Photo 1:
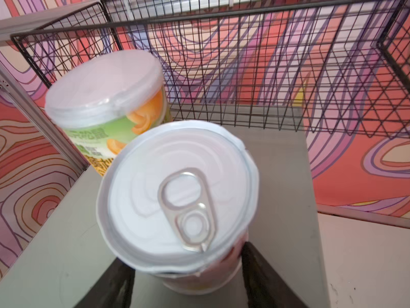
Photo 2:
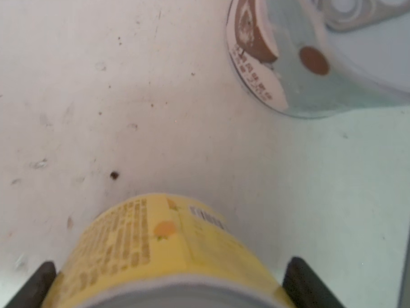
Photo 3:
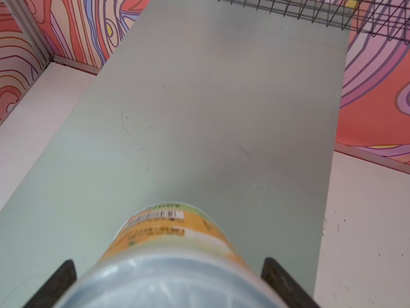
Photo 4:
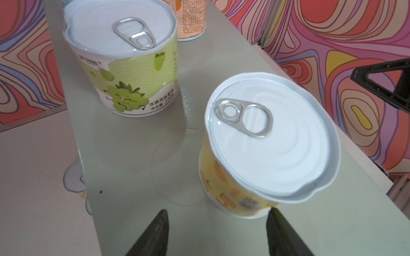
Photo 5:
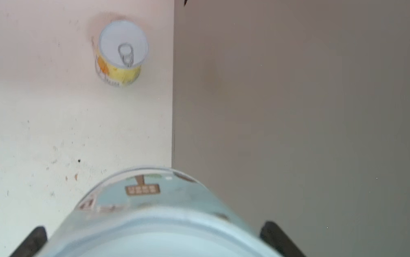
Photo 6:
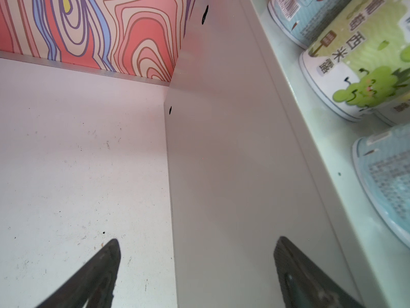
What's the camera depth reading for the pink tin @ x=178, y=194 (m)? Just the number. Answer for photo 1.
0.074
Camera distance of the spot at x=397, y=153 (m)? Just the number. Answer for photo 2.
0.154
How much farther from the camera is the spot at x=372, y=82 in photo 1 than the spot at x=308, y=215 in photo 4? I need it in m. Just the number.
0.165
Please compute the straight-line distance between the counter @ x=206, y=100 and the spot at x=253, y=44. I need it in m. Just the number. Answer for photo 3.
0.078
